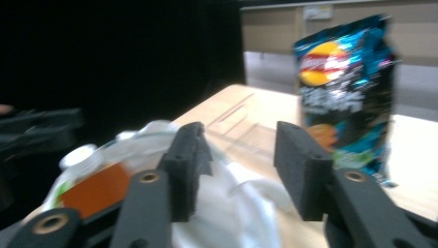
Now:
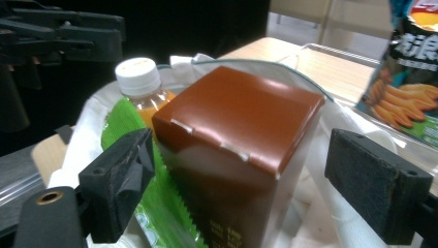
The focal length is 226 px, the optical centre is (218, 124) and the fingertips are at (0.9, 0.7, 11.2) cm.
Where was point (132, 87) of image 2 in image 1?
[76, 171]
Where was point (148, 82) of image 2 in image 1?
[88, 164]
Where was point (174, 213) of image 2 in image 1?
out of view
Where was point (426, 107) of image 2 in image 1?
[328, 142]
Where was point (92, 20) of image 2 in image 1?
[54, 117]
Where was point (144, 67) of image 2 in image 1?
[85, 154]
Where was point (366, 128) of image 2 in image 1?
[242, 179]
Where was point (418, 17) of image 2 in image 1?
[304, 75]
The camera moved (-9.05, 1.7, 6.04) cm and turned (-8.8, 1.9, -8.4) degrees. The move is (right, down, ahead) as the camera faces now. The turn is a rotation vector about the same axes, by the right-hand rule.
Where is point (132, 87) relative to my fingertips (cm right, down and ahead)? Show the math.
Same point in image 1: (76, 171)
Lens distortion: small
With the camera's turn undone = (76, 171) rotated by (8.8, -1.9, 8.4) degrees = (64, 115)
Disparity in x = 64 − 132 = -68 px
Pixels from centre = 64 − 218 = -154 px
Depth = (focal length × move right − pixels from centre × move ahead) ÷ disparity = (226 × (-9.05) − (-154) × 6.04) ÷ (-68) = (-2045.3 − (-930.16)) ÷ (-68) = -1115.14 ÷ (-68) = 16.4 cm
Right of the camera = (x − centre x) × depth ÷ focal length = (132 − 218) × 16.4 ÷ 226 = -6.2 cm
Down from the camera = (y − centre y) × depth ÷ focal length = (87 − 124) × 16.4 ÷ 226 = -2.7 cm
From the fingertips = (right, down, depth) − fingertips = (-6.2, -2.7, 16.4) − (0.9, 0.7, 11.2) = (-7.1, -3.4, 5.2) cm
If I closed now, would that point be between the fingertips? no
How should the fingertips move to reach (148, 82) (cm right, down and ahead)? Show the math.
Same point in image 1: (88, 164)
Lens distortion: small
With the camera's turn undone = (88, 164) rotated by (8.8, -1.9, 8.4) degrees = (77, 109)
Disparity in x = 77 − 148 = -71 px
Pixels from centre = 77 − 218 = -141 px
Depth = (focal length × move right − pixels from centre × move ahead) ÷ disparity = (226 × (-9.05) − (-141) × 6.04) ÷ (-71) = (-2045.3 − (-851.64)) ÷ (-71) = -1193.66 ÷ (-71) = 16.8 cm
Right of the camera = (x − centre x) × depth ÷ focal length = (148 − 218) × 16.8 ÷ 226 = -5.2 cm
Down from the camera = (y − centre y) × depth ÷ focal length = (82 − 124) × 16.8 ÷ 226 = -3.1 cm
From the fingertips = (right, down, depth) − fingertips = (-5.2, -3.1, 16.8) − (0.9, 0.7, 11.2) = (-6.1, -3.8, 5.6) cm
If I closed now, would that point be between the fingertips? no
